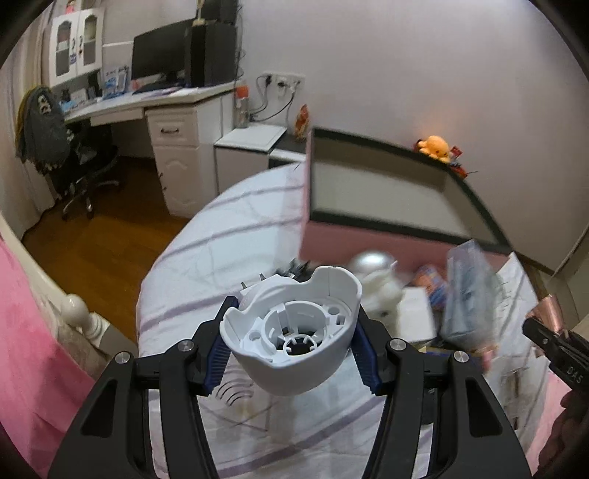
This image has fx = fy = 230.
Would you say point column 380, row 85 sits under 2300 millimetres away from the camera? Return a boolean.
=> True
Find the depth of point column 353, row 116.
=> 1156 millimetres, roughly.
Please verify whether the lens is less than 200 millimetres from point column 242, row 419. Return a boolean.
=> True
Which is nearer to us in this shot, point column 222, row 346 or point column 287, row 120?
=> It's point column 222, row 346.
